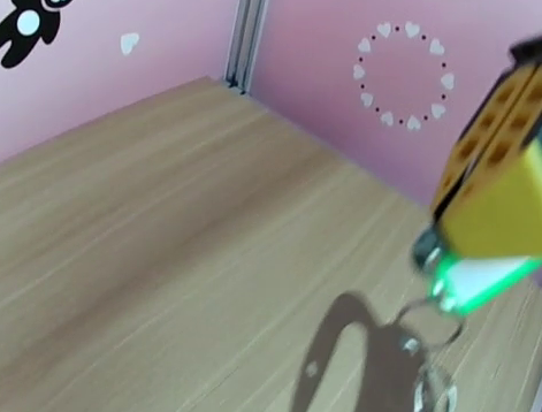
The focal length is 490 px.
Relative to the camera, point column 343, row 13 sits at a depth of 724 mm.
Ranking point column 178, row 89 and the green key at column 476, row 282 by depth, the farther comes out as point column 178, row 89.
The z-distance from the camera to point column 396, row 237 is 613 mm.
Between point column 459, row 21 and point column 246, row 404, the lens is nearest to point column 246, row 404.
